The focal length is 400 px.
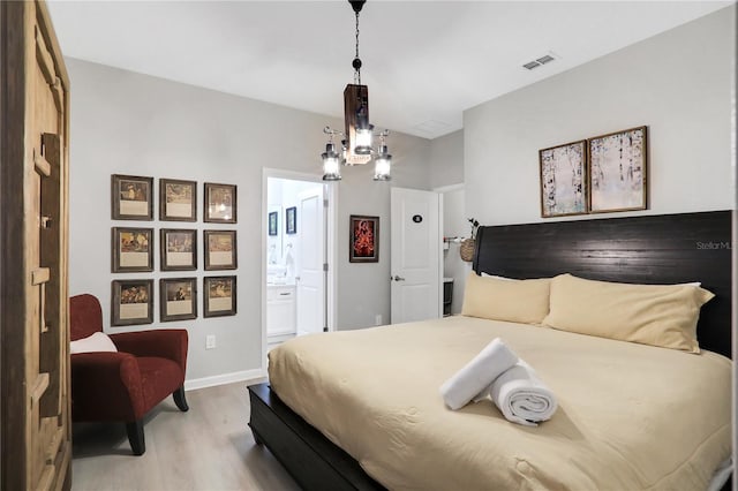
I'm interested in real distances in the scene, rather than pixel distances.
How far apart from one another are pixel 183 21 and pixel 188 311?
2347 mm

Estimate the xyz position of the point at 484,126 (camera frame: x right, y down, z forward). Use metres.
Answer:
(1.18, -1.22, 4.11)

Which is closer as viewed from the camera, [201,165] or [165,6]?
[165,6]

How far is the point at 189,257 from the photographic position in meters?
3.66

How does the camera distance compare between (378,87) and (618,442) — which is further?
(378,87)

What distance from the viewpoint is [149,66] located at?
131 inches

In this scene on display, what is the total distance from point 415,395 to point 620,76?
2.94 meters

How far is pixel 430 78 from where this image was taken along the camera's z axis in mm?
3555

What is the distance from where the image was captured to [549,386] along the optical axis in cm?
164

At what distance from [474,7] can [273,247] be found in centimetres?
496

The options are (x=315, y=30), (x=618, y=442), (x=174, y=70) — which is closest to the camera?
(x=618, y=442)

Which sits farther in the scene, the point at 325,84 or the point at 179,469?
the point at 325,84

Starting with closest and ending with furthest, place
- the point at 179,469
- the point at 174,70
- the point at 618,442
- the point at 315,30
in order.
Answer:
the point at 618,442 → the point at 179,469 → the point at 315,30 → the point at 174,70

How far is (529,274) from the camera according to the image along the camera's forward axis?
3562mm

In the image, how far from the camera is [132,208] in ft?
11.1

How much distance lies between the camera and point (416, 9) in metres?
2.52

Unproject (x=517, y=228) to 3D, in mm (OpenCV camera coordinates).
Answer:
(1370, -155, 3719)

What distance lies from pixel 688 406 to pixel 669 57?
7.99 feet

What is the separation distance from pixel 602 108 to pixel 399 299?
289cm

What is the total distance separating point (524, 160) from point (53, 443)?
12.5 ft

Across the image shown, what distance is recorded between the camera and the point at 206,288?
3.73 m

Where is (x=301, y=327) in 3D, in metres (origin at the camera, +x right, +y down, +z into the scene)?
(-0.90, 1.10, 5.37)

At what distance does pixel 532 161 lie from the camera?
145 inches
